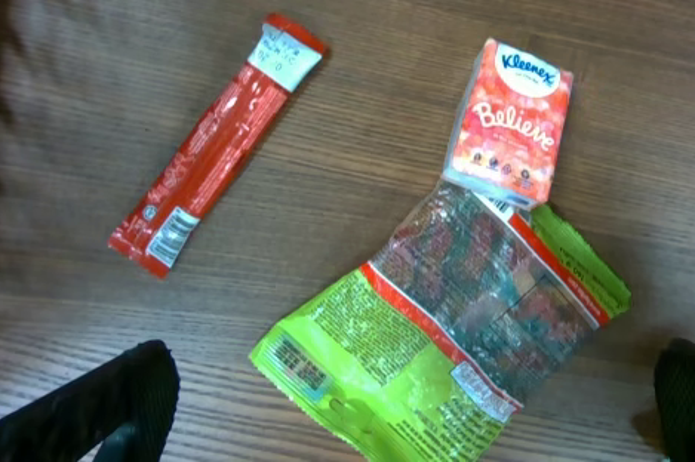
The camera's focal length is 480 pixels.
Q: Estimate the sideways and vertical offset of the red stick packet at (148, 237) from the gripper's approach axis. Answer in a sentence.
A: You'd move 142 mm left and 57 mm down.
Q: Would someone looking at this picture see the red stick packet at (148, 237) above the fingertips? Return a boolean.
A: True.
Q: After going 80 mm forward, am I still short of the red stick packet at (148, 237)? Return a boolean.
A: True
